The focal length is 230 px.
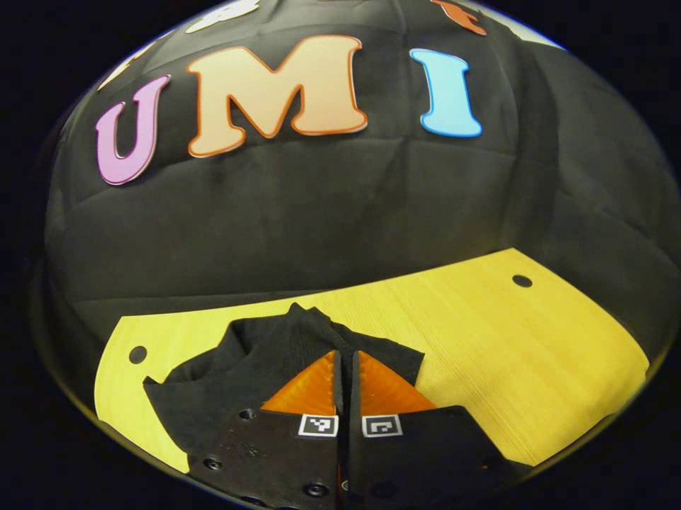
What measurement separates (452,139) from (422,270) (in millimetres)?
337

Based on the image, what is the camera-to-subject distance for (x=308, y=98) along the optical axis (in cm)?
30.0

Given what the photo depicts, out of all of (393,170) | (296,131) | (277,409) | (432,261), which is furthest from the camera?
(432,261)

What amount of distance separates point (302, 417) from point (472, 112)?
56.1cm

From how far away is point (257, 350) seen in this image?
0.905ft

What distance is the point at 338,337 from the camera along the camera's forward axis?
0.285 meters

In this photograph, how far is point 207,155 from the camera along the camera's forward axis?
1.062 ft

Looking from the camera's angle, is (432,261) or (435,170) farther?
(432,261)

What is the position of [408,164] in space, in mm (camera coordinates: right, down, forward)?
(127, -195, 379)

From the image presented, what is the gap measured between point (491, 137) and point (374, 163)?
11.32 inches

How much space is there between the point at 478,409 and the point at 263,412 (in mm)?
279

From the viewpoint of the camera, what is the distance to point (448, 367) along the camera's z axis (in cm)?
25.3

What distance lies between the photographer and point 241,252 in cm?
42.3

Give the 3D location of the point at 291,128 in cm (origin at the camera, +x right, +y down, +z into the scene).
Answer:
(-9.0, -25.4, 33.1)

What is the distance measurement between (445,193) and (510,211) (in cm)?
21.1

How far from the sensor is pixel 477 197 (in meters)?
0.410

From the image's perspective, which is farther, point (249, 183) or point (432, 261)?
point (432, 261)

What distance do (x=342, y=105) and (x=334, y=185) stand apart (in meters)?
0.176

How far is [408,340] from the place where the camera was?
1.022 feet

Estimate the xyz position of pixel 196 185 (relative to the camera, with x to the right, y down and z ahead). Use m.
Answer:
(-0.279, -0.153, 0.349)

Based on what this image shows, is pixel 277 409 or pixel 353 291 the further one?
pixel 353 291

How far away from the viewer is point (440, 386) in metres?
0.227

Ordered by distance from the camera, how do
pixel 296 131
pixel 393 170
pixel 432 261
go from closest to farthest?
pixel 296 131 → pixel 393 170 → pixel 432 261
